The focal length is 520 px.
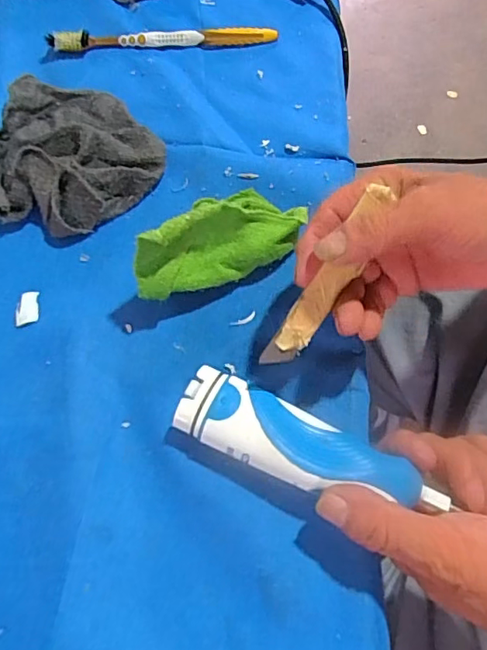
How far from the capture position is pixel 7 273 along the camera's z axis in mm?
359

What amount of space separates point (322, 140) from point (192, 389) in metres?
0.195

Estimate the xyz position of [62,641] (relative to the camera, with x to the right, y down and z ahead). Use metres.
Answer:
(-0.078, 0.134, 0.300)

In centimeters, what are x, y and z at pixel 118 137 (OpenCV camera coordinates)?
(-8.9, -13.8, 36.5)

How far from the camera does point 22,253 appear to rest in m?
0.362

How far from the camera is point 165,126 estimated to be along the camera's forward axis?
37.6 centimetres

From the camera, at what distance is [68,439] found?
0.322 meters

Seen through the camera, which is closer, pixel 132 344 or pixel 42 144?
pixel 132 344

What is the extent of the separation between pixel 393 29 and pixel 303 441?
1211 millimetres

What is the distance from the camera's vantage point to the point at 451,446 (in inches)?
11.60

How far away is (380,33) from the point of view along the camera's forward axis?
1.132 meters

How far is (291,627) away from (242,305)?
15.8cm

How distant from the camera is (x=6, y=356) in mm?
343

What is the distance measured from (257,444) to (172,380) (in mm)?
66

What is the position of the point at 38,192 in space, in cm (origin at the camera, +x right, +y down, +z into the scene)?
(-13.4, -9.4, 35.4)

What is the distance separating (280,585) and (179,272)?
166 mm

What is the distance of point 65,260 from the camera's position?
1.171 feet

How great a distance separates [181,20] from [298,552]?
1.290 feet

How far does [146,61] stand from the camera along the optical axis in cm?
39.9
